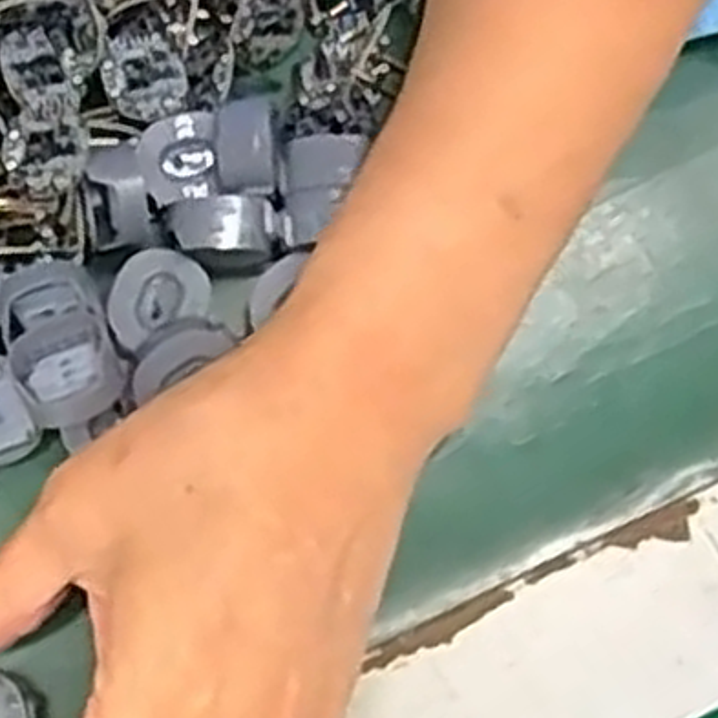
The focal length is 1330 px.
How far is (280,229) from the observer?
13.38 inches

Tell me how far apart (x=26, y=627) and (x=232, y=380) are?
0.079 meters

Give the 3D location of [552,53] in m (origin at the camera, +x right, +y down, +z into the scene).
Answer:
(0.044, -0.071, 0.309)

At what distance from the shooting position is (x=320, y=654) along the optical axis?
30.4 cm

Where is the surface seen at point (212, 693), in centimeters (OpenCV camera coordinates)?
(-3.0, 6.9, 27.6)

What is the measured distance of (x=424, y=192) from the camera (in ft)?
0.975

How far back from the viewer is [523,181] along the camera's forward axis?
0.308 m

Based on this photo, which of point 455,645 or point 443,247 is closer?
point 443,247

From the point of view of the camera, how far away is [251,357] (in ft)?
0.993

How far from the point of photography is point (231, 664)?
280 mm

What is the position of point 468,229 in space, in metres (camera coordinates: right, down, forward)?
(0.024, -0.029, 0.300)

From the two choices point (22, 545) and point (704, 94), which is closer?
point (22, 545)

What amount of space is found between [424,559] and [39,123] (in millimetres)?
149

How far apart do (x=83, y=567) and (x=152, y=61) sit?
0.443 feet

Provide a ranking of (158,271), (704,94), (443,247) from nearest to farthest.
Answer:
(443,247) → (158,271) → (704,94)

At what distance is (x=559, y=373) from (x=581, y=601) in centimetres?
5.9

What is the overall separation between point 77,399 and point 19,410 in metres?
0.031

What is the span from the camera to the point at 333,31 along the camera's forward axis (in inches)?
14.43

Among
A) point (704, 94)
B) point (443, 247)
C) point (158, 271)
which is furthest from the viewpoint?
point (704, 94)

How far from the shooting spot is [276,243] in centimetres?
34.1

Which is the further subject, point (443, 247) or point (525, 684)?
point (525, 684)

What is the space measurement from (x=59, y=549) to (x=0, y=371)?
5.8cm

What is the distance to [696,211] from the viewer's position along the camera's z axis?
37.0 cm
